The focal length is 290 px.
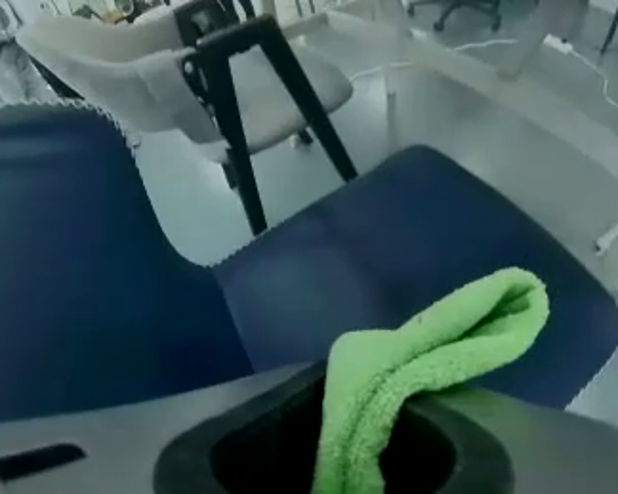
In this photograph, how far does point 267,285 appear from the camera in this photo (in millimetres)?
344

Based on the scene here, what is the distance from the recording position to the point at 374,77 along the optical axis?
3.888 feet

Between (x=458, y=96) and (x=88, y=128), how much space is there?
4.132 feet

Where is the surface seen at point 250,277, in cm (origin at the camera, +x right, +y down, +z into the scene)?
(-7.2, 3.8, 35.5)

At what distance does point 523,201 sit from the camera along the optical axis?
73.0 centimetres

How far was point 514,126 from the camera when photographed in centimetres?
86.2

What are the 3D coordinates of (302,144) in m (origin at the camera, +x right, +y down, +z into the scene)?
(-0.030, -0.394, 1.057)

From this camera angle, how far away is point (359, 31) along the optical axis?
67.1 cm

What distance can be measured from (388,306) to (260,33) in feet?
1.260

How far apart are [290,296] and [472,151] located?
87.9 cm

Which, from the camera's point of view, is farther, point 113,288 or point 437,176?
point 437,176

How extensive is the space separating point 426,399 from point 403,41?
2.456 feet

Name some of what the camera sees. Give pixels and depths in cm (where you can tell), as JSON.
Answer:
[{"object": "chair", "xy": [18, 252]}, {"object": "cloth", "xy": [418, 348], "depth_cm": 8.0}]

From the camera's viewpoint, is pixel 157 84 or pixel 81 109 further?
pixel 157 84

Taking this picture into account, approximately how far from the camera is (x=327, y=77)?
1.656ft

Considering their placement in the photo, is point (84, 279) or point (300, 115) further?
point (300, 115)

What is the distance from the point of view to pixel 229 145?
44.1 cm

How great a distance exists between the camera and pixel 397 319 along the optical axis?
286 mm
